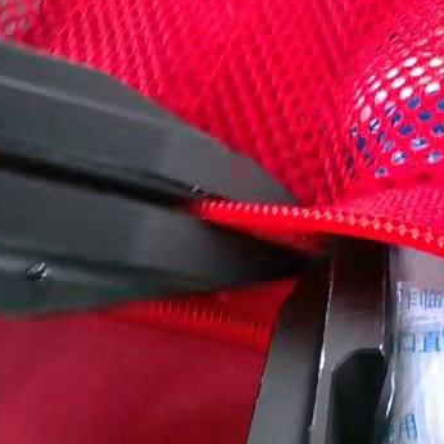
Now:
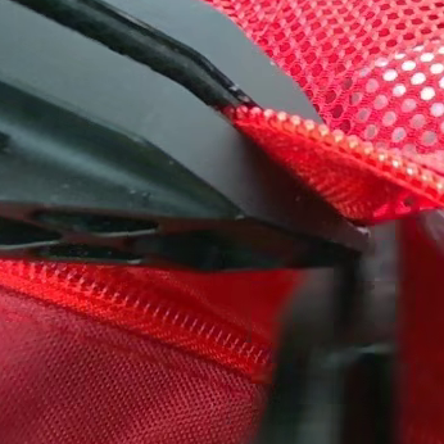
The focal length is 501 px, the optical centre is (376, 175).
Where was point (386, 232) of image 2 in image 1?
moved
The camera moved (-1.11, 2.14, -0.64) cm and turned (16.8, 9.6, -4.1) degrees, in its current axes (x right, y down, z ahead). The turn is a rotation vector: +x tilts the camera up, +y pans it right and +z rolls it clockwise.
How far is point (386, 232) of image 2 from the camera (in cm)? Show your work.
Match in image 1: it moved, so can't triangulate
Depth ≈ 7.7 cm
